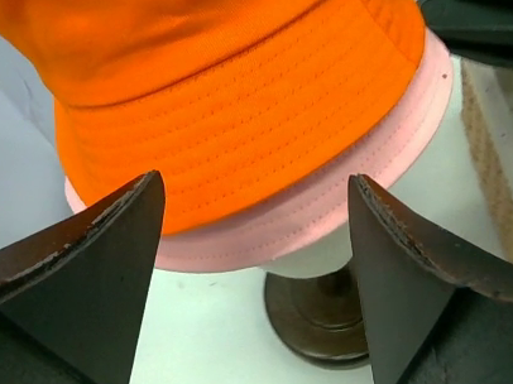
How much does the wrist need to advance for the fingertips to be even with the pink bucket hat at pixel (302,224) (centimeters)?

0.7

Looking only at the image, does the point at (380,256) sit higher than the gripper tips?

No.

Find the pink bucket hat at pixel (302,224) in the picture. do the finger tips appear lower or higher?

Higher.

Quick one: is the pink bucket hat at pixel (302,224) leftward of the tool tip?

No.

